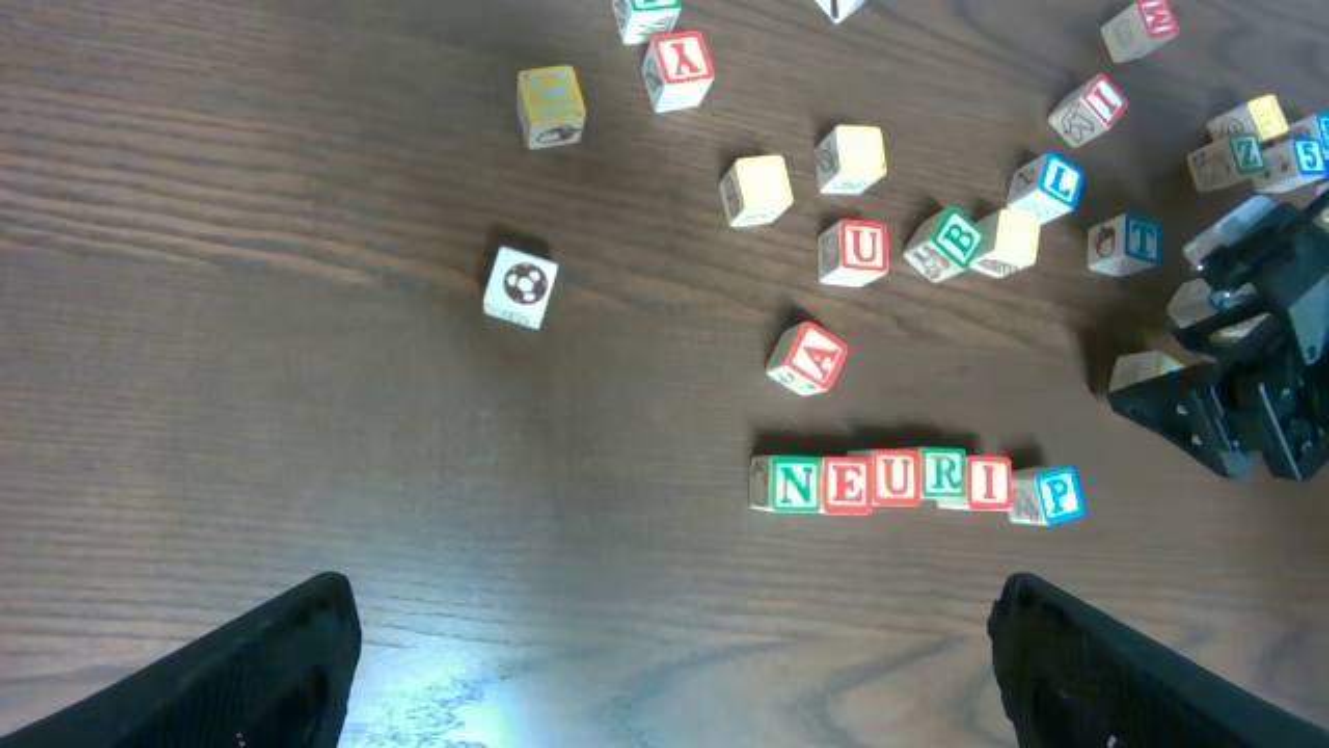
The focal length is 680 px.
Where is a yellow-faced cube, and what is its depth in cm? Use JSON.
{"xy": [754, 185], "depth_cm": 37.5}
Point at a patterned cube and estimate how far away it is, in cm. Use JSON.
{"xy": [856, 239], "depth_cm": 38.7}
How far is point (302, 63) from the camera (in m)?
0.35
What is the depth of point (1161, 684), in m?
0.06
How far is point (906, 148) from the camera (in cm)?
44.1
